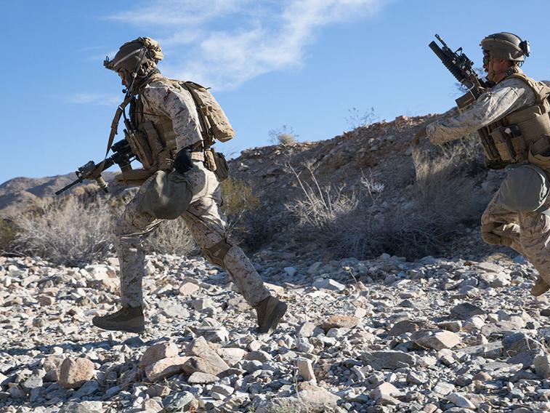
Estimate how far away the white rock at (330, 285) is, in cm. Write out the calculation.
Edges: (312, 283), (345, 286)
Real span ≈ 32.4 cm
Span in pixels = √((345 - 312)² + (286 - 283)²) = 33 px
Focal length ≈ 650 px
Depth = focal length × real span / span in pixels = 650 × 32.4 / 33 = 638.2 cm
